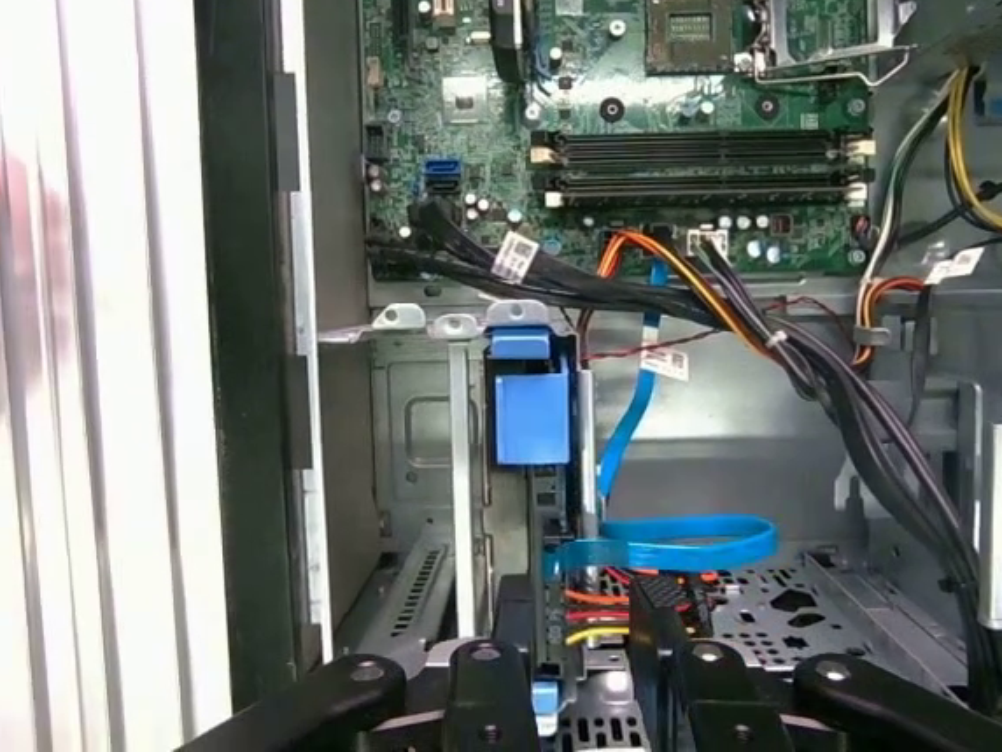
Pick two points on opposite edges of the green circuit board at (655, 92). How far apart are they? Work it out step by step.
Actual span ≈ 24.5 cm
Opposite edges: (363, 92), (867, 92)
Apparent span = 867 − 363 = 504 px
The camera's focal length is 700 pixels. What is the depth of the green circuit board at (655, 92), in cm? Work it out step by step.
Depth = focal length × actual span / apparent span = 700 × 24.5 / 504 = 34.0 cm
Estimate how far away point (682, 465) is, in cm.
36.7
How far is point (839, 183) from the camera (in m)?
0.325
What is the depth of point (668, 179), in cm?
33.0
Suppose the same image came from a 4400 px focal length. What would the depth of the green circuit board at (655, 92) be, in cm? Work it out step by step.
Depth = focal length × actual span / apparent span = 4400 × 24.5 / 504 = 213.9 cm
